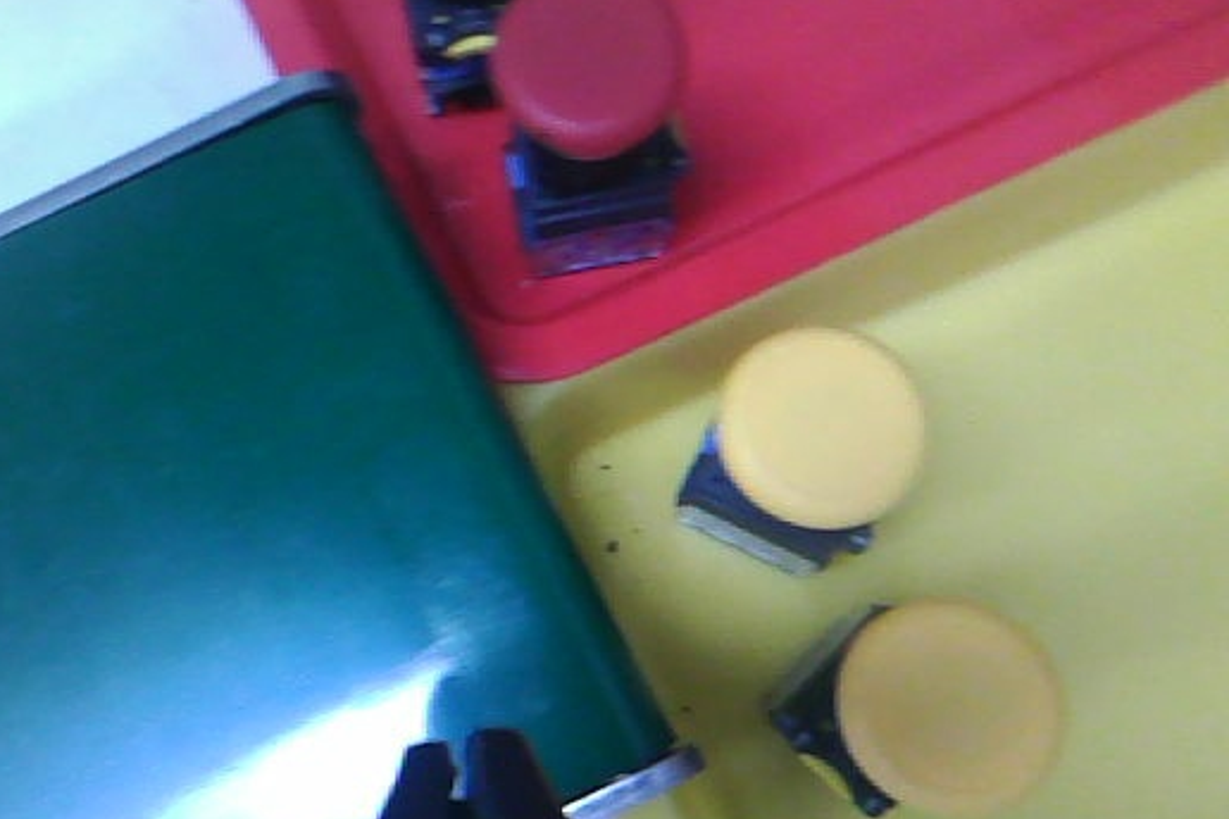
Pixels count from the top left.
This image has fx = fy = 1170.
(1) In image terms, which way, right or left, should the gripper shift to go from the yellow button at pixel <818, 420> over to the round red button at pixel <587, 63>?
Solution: left
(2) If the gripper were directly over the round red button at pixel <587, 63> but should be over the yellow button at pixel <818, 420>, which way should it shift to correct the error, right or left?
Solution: right
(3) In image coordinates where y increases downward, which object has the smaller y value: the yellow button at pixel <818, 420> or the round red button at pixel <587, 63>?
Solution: the round red button
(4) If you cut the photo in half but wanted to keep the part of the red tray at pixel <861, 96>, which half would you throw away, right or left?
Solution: left
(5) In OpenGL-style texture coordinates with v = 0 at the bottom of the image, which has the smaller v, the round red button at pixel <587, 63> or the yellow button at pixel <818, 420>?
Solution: the yellow button
